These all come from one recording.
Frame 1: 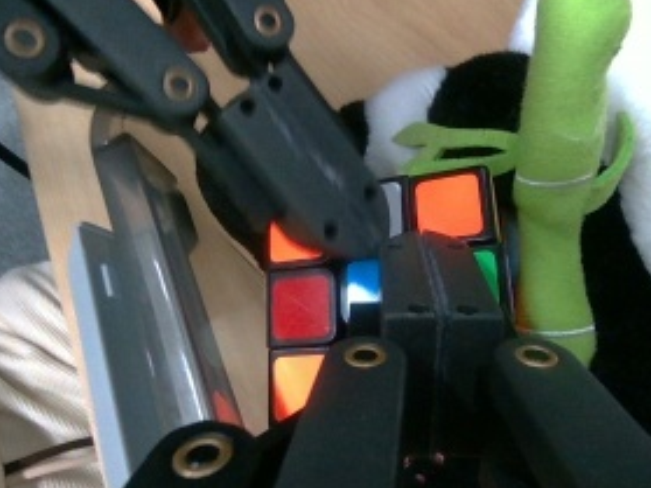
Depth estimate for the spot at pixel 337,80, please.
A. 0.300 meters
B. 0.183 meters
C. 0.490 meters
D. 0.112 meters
A. 0.300 meters
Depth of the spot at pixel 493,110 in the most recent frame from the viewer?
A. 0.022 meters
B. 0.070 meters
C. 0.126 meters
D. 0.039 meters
C. 0.126 meters
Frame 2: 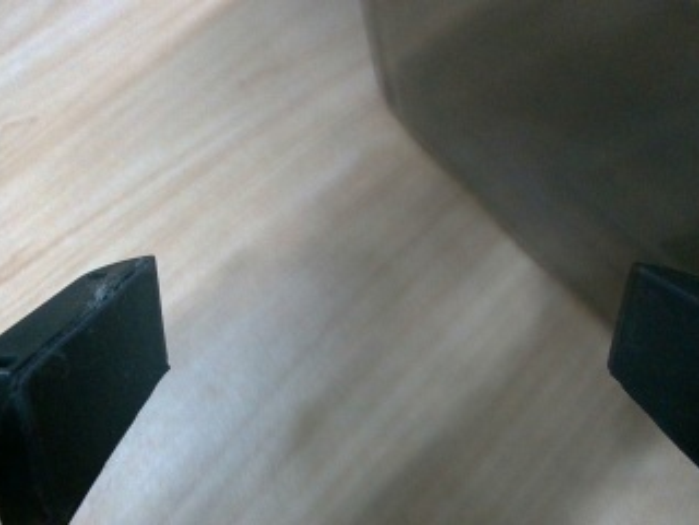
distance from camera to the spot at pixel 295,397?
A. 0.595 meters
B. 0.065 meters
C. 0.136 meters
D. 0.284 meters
C. 0.136 meters
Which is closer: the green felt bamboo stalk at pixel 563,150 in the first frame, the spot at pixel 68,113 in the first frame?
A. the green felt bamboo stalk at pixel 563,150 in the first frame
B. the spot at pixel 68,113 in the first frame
A. the green felt bamboo stalk at pixel 563,150 in the first frame
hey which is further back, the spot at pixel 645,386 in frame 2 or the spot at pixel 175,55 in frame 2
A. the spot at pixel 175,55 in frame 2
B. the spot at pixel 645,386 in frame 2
A. the spot at pixel 175,55 in frame 2
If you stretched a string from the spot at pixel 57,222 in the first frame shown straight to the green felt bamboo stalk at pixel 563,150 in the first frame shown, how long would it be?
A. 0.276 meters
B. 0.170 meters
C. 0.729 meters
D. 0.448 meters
A. 0.276 meters
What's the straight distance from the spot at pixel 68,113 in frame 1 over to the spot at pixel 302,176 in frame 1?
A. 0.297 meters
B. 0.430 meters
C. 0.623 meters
A. 0.297 meters
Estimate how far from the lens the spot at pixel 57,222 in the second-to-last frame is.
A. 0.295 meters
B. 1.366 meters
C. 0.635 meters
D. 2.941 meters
A. 0.295 meters
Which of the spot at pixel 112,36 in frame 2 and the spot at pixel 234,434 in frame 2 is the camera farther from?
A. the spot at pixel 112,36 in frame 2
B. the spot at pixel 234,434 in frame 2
A. the spot at pixel 112,36 in frame 2
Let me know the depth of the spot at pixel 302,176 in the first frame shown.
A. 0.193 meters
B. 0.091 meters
B. 0.091 meters
